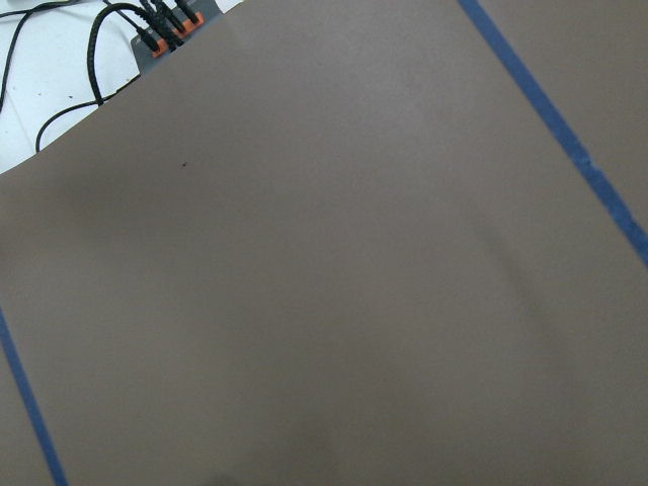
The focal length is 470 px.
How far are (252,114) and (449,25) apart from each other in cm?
14.2

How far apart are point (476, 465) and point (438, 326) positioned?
0.080m

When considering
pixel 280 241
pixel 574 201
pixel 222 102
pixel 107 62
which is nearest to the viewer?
pixel 574 201

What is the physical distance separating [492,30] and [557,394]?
22.3cm

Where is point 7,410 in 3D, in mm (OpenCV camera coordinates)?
(-232, 124, 341)

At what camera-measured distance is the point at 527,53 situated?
0.947ft

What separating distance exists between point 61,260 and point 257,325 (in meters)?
0.161

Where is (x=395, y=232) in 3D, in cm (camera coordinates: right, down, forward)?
(4.4, -0.6, 29.3)

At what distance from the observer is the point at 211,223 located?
1.057 ft

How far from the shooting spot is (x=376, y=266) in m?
0.293

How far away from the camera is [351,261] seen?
296mm

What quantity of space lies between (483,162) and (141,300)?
0.245 meters

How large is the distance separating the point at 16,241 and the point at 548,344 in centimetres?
37.7

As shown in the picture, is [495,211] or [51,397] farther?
[51,397]

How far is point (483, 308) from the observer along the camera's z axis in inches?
10.89

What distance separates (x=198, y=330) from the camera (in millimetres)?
314

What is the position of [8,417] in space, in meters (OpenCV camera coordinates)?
(-0.231, 0.129, 0.340)

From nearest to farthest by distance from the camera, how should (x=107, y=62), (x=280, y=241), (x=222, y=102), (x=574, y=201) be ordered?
1. (x=574, y=201)
2. (x=280, y=241)
3. (x=222, y=102)
4. (x=107, y=62)

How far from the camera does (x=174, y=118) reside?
1.114ft

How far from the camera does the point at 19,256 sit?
1.159ft

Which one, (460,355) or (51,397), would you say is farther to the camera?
(51,397)

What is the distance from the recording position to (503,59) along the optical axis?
291 millimetres

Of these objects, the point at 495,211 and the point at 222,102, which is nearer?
the point at 495,211
